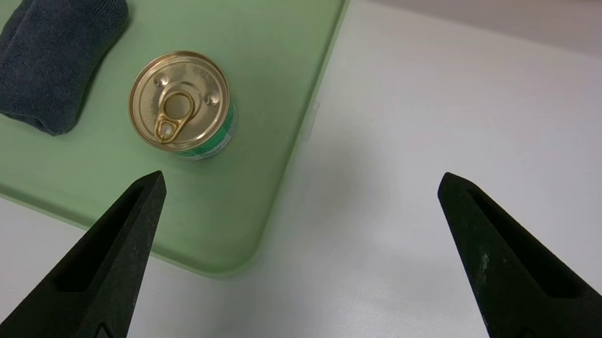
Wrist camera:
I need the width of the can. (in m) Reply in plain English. I'd say 0.069 metres.
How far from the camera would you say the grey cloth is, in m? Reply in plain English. About 0.228 metres.
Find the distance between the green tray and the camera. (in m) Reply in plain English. Estimated at 0.265 metres.
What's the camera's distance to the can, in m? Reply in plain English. 0.225 metres.
